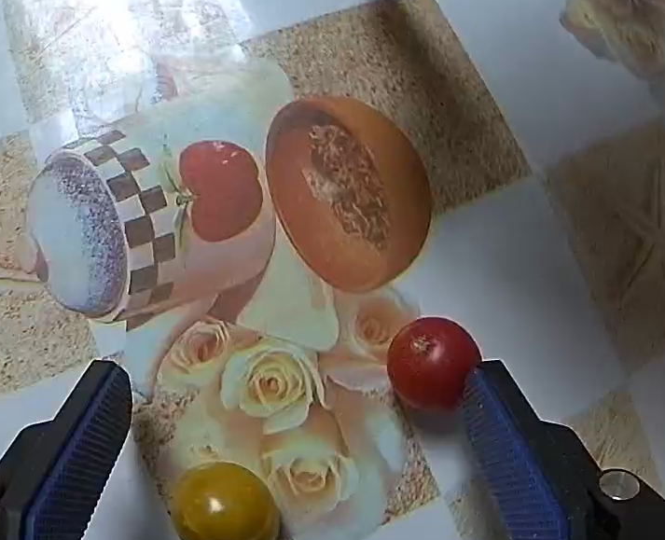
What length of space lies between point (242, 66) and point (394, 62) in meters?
0.043

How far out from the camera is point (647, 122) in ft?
0.542

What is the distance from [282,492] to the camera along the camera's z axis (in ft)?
0.433

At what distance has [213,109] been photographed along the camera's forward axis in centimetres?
14.5

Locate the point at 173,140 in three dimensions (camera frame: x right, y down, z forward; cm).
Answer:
(-4.1, -3.3, 14.2)

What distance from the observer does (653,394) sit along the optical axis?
5.89 inches

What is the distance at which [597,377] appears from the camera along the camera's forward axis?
0.148 meters

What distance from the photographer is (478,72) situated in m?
0.159

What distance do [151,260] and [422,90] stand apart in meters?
0.087

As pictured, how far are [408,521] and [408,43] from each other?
131 mm

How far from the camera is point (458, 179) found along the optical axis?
152 millimetres

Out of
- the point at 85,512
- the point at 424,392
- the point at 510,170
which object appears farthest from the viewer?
the point at 510,170

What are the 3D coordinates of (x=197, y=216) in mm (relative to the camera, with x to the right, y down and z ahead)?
(-34, -13, 140)

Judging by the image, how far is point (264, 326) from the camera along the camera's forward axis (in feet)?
0.453

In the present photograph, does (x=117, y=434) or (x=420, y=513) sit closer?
(x=117, y=434)

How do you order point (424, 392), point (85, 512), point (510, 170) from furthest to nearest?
point (510, 170)
point (424, 392)
point (85, 512)

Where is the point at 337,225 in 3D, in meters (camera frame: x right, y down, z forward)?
(0.001, -0.011, 0.145)

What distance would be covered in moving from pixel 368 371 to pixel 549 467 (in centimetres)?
6.2

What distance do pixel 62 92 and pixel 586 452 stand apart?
15.1 cm

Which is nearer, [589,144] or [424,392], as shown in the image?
[424,392]

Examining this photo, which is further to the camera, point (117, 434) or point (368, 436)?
point (368, 436)

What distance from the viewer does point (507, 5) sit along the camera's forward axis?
0.541 ft

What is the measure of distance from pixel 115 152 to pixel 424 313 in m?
0.090
